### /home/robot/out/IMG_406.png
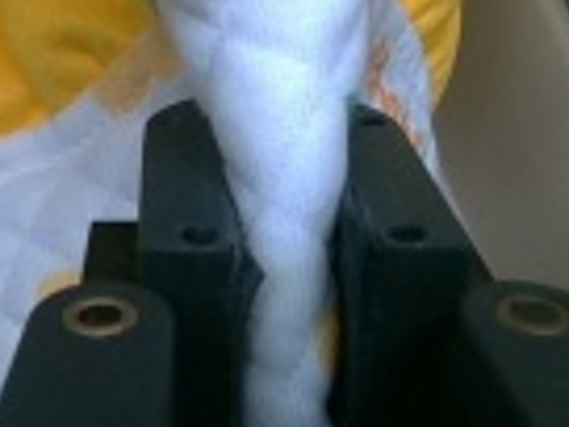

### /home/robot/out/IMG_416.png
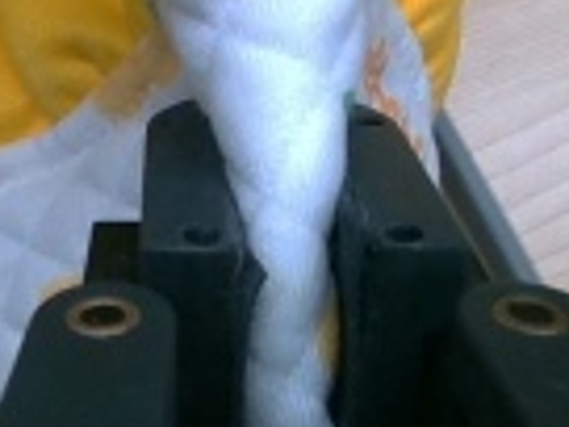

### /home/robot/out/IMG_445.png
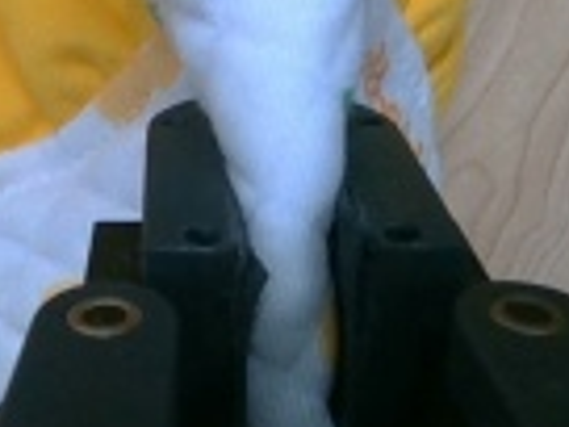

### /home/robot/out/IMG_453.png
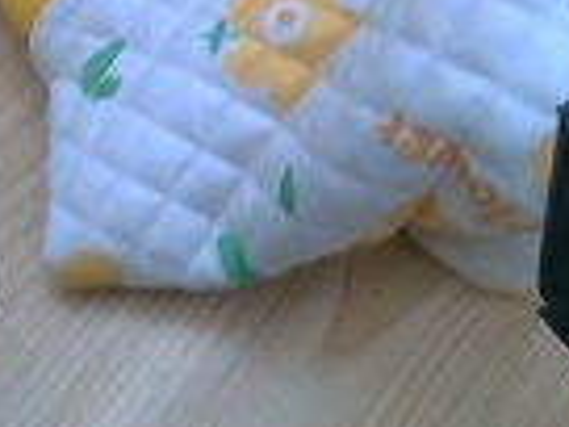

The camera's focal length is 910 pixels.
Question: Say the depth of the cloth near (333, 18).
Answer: 6.6 in.

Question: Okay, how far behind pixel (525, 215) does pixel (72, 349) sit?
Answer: 1.6 in.

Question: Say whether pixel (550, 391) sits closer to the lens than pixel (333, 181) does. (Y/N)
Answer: N.

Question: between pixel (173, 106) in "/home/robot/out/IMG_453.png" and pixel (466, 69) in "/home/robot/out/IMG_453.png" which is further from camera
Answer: Pixel (173, 106) in "/home/robot/out/IMG_453.png".

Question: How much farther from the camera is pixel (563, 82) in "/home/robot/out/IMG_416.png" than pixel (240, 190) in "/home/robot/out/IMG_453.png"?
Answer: 5.5 in.

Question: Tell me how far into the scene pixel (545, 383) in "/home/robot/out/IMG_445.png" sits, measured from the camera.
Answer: 2.6 in.

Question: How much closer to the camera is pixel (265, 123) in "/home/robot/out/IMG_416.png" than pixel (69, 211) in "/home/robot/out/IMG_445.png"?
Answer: 1.5 in.

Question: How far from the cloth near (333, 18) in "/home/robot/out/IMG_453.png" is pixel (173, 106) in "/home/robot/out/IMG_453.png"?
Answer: 1.4 in.

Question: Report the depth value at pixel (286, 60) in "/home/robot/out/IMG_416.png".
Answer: 3.1 in.

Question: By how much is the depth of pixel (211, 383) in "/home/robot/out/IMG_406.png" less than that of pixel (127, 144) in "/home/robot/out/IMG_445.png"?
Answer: 1.2 in.

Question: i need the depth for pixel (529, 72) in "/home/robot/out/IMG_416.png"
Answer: 12.2 in.

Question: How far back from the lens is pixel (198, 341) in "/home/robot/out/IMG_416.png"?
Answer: 3.1 in.

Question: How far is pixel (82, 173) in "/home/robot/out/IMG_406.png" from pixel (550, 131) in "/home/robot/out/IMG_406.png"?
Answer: 3.8 in.

